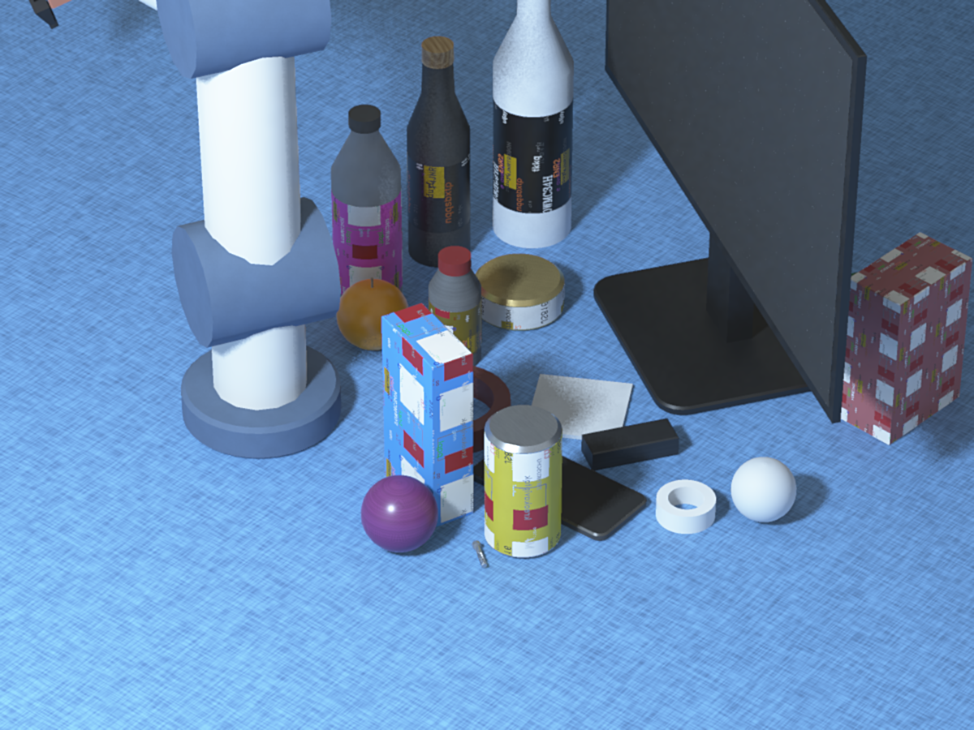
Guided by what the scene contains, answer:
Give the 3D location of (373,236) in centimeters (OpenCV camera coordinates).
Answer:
(-10.5, -11.9, 345.0)

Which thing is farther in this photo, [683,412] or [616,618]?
[683,412]

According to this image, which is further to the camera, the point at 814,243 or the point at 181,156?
the point at 181,156

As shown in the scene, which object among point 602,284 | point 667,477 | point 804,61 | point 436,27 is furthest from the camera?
point 436,27

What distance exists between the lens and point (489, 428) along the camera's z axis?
316.2 cm

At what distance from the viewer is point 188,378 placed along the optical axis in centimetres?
336.4

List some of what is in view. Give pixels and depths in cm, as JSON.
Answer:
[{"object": "bottle", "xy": [367, 203], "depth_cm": 342.8}]

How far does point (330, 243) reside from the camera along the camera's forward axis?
3.255 m

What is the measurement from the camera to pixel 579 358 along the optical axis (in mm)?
3447

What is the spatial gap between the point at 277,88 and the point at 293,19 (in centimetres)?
7.6

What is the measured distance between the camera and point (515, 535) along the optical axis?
319.5 centimetres

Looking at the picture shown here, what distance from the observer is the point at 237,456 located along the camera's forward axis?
332.3cm

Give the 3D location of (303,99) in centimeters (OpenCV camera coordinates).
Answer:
(-18.7, -27.1, 380.4)

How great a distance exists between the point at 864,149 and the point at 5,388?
0.910m

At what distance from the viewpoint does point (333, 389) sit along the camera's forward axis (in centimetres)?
335.0

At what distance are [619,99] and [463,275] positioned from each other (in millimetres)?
491

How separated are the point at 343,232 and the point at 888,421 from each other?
1.757ft

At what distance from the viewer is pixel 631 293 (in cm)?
351.4
